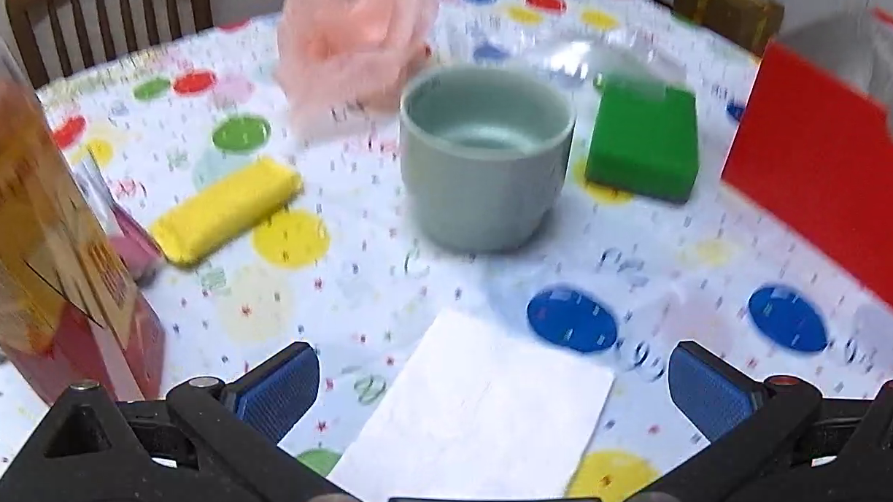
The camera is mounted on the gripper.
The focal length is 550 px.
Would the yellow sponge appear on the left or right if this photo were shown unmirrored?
left
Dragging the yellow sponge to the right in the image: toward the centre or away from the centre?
toward the centre
